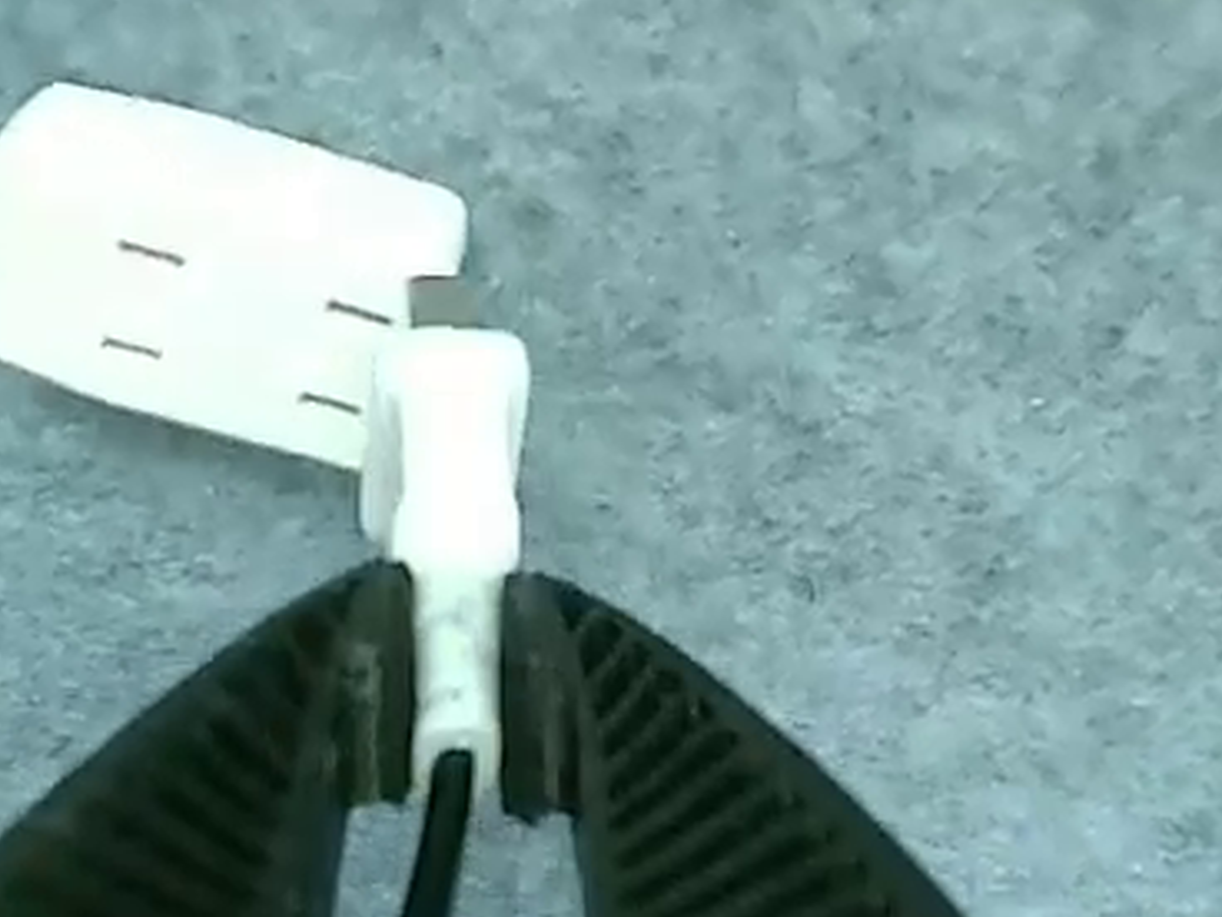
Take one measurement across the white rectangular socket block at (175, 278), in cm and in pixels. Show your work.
True span ~ 3.3 cm
Edge pixels: (136, 411), (223, 122)
Span in the image = sqrt((223 - 136)**2 + (411 - 122)**2) = 302 px
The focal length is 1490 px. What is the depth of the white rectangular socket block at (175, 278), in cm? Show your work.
Distance = focal length * true span / span in the image = 1490 * 3.3 / 302 = 16.3 cm
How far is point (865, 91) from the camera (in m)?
0.162
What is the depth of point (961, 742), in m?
0.214
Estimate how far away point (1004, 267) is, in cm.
17.4
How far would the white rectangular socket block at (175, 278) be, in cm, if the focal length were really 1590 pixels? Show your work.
Distance = focal length * true span / span in the image = 1590 * 3.3 / 302 = 17.4 cm
